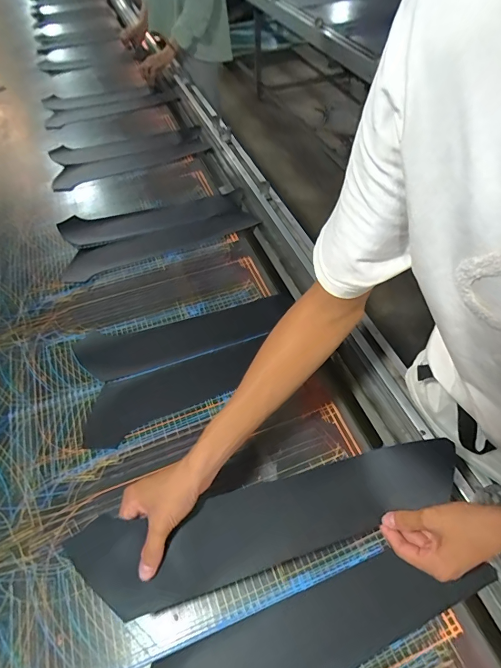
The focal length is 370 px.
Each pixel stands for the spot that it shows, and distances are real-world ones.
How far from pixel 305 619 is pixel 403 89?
1.815 feet

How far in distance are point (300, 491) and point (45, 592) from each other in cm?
35.9

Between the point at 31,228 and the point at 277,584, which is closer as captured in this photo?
the point at 277,584

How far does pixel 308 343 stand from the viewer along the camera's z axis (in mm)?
436

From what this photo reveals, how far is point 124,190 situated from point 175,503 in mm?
894

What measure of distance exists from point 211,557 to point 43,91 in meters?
1.88

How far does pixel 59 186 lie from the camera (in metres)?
1.05

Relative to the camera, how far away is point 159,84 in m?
1.67

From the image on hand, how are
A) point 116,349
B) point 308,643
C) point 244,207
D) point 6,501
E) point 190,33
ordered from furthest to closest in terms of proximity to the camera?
point 190,33, point 244,207, point 116,349, point 6,501, point 308,643

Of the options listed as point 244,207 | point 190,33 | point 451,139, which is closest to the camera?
point 451,139

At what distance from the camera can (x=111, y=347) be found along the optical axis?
2.287 ft

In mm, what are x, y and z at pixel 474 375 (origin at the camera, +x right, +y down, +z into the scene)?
(234, 44, 391)

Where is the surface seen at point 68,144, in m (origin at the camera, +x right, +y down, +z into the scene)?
(-0.597, -0.622, 1.225)

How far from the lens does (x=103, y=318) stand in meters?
0.75

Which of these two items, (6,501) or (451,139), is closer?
(451,139)

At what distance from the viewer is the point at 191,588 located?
406 millimetres

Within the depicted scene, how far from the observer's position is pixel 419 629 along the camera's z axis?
1.486 feet

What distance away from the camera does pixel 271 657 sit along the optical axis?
43.6 cm

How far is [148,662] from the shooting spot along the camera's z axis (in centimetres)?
43.8

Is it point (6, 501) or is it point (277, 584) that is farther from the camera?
point (6, 501)

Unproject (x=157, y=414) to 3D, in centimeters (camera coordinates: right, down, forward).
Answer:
(-16.6, 14.4, 66.6)

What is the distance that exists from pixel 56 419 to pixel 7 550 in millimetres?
189

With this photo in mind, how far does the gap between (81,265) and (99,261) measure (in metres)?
0.04
